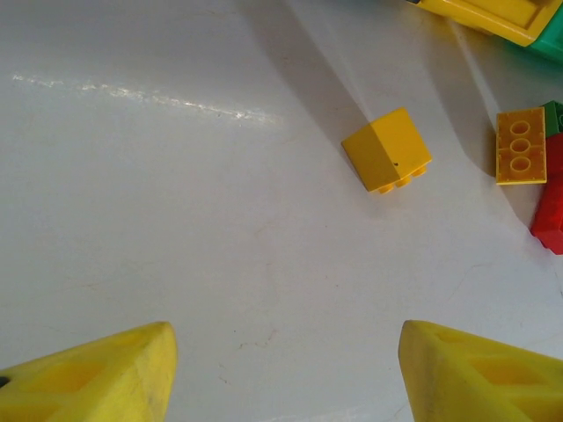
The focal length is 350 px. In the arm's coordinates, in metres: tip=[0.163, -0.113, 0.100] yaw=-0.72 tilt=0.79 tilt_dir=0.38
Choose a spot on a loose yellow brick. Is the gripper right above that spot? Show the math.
Loose yellow brick: pixel (387, 149)
Where the gripper would land: (213, 318)
Gap right in the picture ≈ 0.092 m
Gap up in the picture ≈ 0.092 m
Picture right, in the arm's axes = (cos(yaw), sin(yaw)) = (cos(-0.72), sin(-0.72)) = (0.752, -0.659)
Picture up, in the arm's axes = (-sin(yaw), cos(yaw)) = (0.659, 0.752)
Move = gap right * picture right + gap up * picture up = 0.092 * (0.752, -0.659) + 0.092 * (0.659, 0.752) = (0.130, 0.009) m
Goal = tip + move = (0.163, -0.113) + (0.130, 0.009) = (0.293, -0.104) m
Distance to move = sqrt(0.130^2 + 0.009^2) = 0.130 m
Lined up (within 0.02 m)? 0.130 >= 0.02, so no
